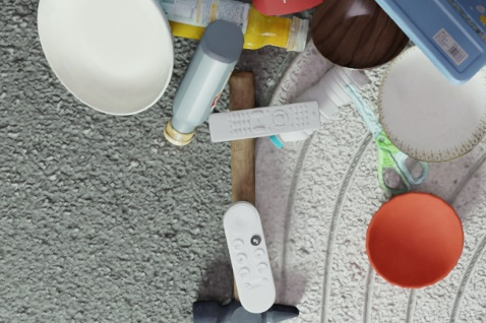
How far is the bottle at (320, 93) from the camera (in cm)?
111.5
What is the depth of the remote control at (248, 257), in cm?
110.8
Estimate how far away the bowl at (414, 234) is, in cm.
115.0
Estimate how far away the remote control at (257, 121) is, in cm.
108.8
